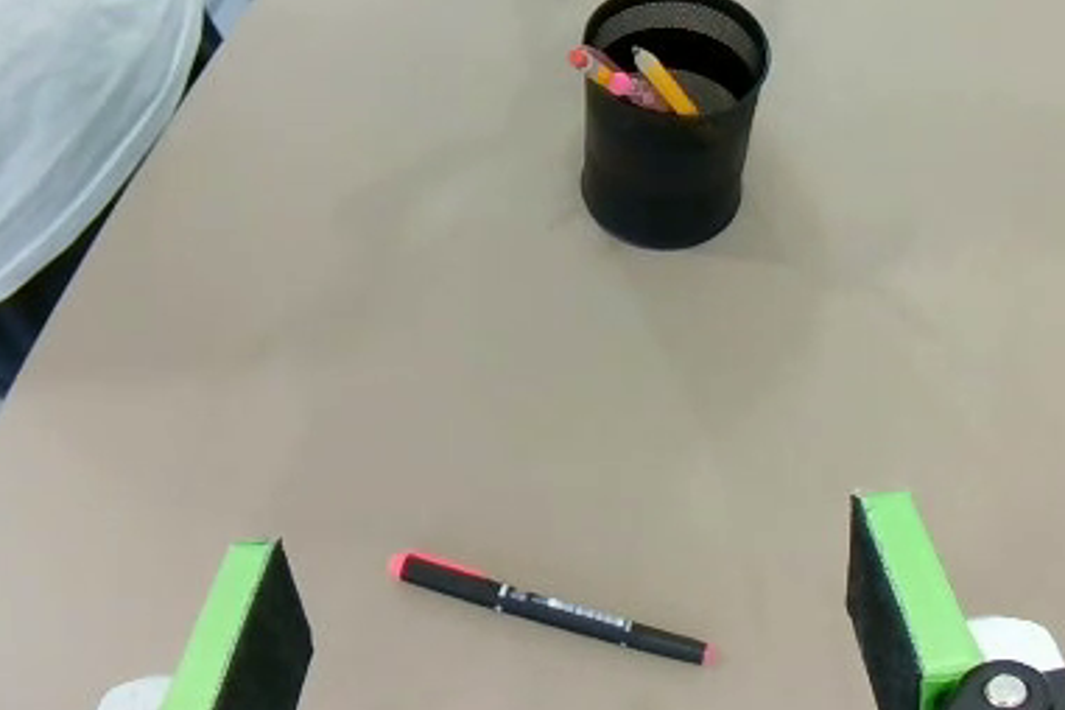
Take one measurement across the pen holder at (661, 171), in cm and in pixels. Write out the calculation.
Real size: about 7.3 cm
Edge pixels: (586, 114), (754, 117)
Size in the image = sqrt((754 - 586)^2 + (117 - 114)^2) = 168 px
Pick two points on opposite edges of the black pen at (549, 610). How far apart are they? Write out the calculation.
Real size: about 13.9 cm
Edge pixels: (392, 561), (715, 662)
Size in the image = sqrt((715 - 392)^2 + (662 - 561)^2) = 338 px
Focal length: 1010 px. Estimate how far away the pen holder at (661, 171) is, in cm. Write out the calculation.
Distance from the camera = focal length * real size / size in the image = 1010 * 7.3 / 168 = 43.9 cm
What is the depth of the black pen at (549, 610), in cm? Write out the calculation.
Distance from the camera = focal length * real size / size in the image = 1010 * 13.9 / 338 = 41.5 cm
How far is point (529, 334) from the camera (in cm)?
47.3
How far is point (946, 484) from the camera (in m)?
0.425
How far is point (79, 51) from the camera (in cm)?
60.4
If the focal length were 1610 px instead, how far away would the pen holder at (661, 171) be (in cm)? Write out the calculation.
Distance from the camera = focal length * real size / size in the image = 1610 * 7.3 / 168 = 70.0 cm
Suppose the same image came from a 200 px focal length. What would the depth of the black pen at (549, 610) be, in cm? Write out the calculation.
Distance from the camera = focal length * real size / size in the image = 200 * 13.9 / 338 = 8.2 cm
